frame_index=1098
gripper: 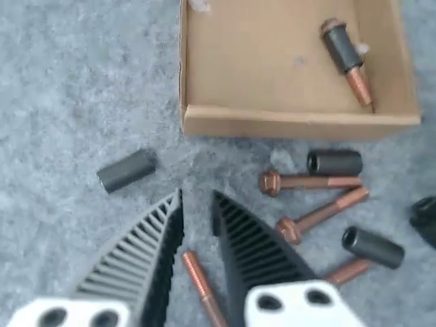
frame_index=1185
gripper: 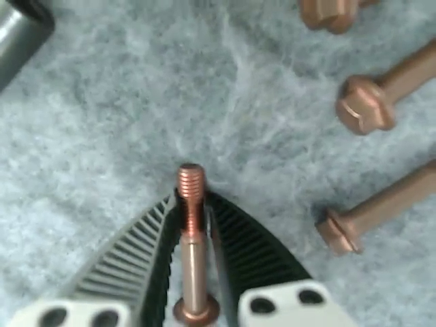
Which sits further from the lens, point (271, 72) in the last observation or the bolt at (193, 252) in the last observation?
The bolt at (193, 252) in the last observation lies farther out.
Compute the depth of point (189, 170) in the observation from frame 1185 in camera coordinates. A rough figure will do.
Close to 4 inches.
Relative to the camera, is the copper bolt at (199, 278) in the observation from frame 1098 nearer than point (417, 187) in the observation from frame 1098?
Yes.
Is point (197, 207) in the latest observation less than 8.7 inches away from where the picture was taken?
Yes.
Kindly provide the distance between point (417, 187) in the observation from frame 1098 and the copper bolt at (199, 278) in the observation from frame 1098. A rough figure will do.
It comes to 6 inches.
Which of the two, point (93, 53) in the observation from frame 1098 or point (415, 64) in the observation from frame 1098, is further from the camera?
That would be point (415, 64) in the observation from frame 1098.
